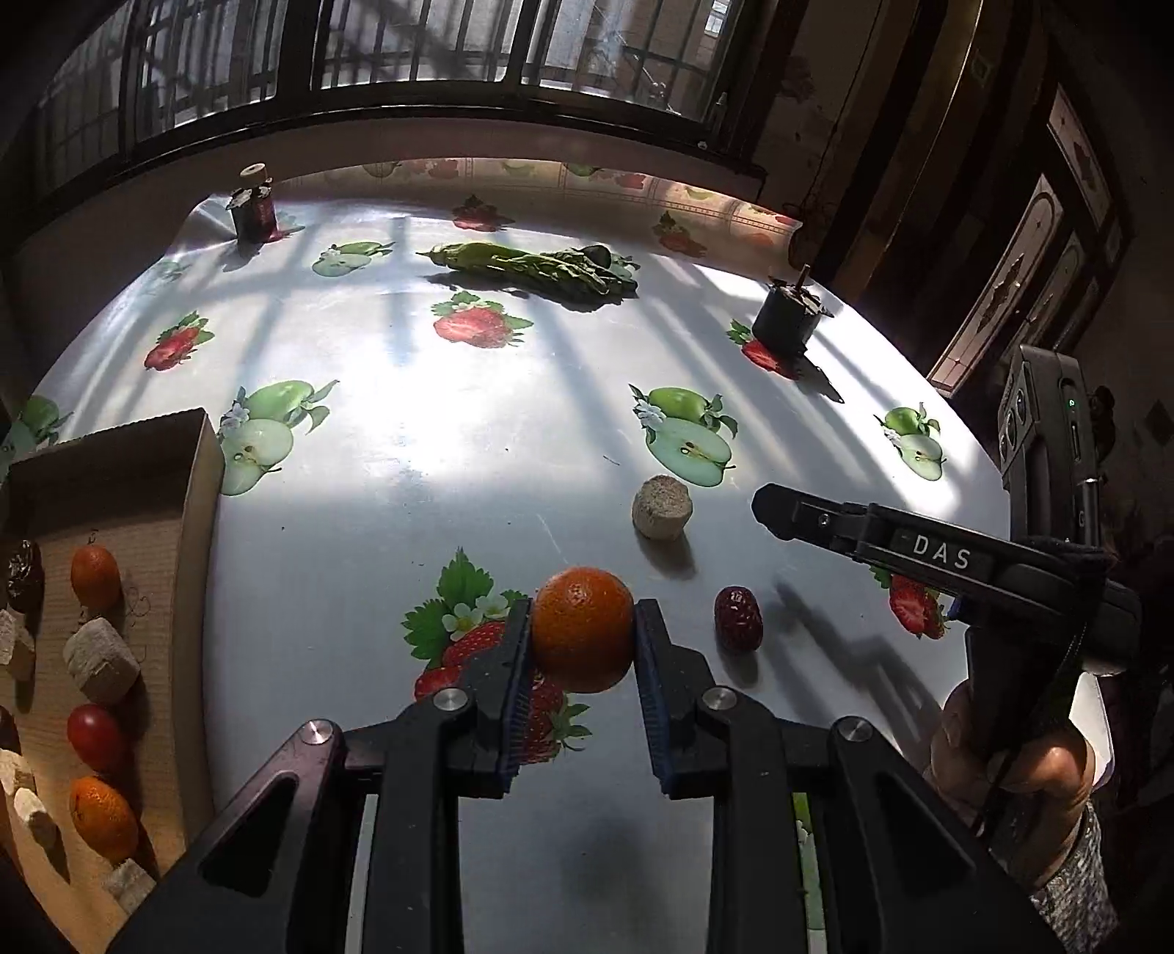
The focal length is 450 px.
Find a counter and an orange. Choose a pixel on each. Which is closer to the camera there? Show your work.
Counter: at (456, 455), depth ≈ 22.2 cm
Orange: at (582, 630), depth ≈ 10.9 cm
Compare the depths: 10.9 < 22.2
Answer: orange
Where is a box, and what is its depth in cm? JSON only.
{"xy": [199, 470], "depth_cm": 14.7}
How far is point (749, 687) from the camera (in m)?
0.18
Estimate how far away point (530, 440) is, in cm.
24.0
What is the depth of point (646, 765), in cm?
14.9
